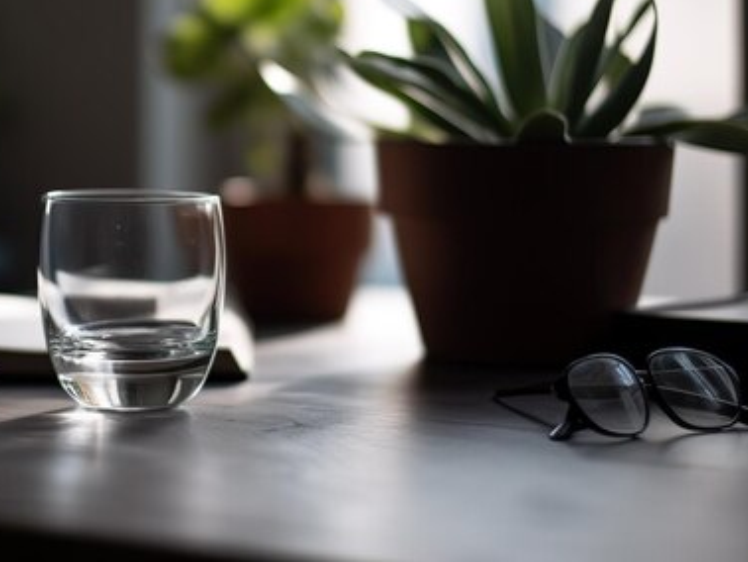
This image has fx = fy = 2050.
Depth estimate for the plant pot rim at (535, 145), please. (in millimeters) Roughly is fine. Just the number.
1171
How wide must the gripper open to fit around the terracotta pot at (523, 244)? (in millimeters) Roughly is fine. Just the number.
157
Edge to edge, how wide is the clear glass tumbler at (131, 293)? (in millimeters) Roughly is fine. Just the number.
95
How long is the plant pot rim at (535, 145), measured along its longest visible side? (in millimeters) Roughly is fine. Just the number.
167
